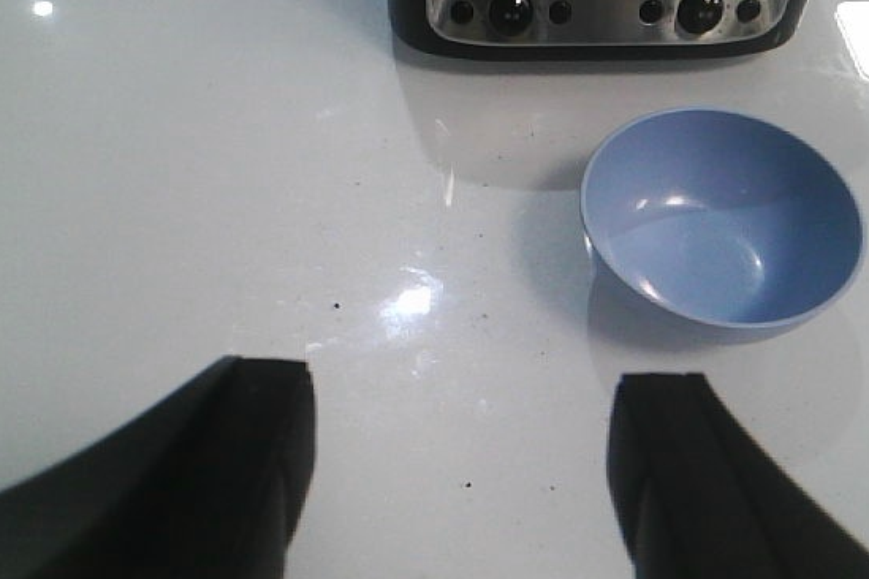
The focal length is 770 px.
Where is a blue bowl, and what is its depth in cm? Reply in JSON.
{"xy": [725, 220], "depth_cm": 43.3}
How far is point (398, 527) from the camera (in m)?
0.344
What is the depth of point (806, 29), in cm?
54.1
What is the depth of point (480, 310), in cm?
40.7
